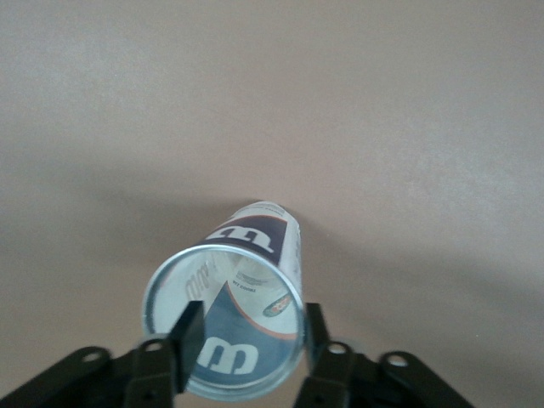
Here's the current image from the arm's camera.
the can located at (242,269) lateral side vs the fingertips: left
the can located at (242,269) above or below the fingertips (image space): above
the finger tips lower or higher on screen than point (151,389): higher
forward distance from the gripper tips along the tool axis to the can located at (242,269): 7 cm
